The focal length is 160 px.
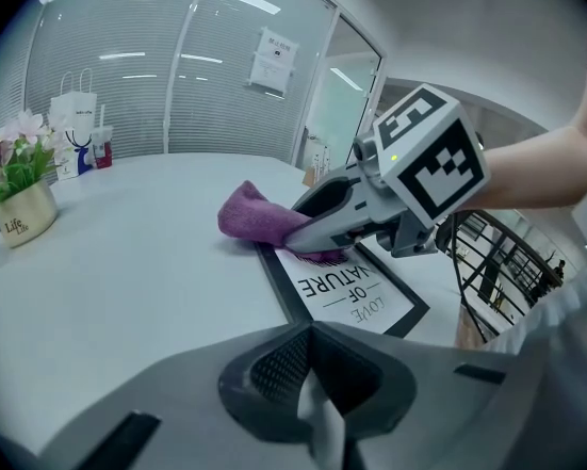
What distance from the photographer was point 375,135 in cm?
11.3

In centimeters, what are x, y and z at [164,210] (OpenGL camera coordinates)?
(-20.6, 4.0, -22.3)

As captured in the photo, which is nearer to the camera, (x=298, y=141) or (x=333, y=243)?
(x=333, y=243)

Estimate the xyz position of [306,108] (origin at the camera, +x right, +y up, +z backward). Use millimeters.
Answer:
(95, 1197, -1292)

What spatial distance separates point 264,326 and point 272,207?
0.120 metres

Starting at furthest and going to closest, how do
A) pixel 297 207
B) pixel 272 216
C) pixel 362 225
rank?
pixel 297 207, pixel 272 216, pixel 362 225

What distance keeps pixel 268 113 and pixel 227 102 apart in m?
0.351

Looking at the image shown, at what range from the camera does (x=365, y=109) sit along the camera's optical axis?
68.32 inches

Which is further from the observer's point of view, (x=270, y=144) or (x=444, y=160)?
(x=270, y=144)

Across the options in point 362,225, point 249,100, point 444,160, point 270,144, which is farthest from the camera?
point 270,144

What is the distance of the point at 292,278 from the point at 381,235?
10.8 centimetres

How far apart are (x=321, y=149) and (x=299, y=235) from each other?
41.1 centimetres

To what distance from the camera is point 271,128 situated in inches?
49.13

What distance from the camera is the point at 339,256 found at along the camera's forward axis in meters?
0.201

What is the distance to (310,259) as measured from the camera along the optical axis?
0.187 meters

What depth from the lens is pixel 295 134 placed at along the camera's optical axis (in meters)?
1.412

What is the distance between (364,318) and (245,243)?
157 millimetres

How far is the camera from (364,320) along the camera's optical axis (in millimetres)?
127

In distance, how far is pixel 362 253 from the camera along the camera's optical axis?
219 mm

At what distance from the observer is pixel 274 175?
526 mm

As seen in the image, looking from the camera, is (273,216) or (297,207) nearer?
(273,216)

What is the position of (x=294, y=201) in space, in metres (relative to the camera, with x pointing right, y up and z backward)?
(0.002, 0.073, -0.352)

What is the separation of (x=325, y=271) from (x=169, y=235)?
0.645 ft
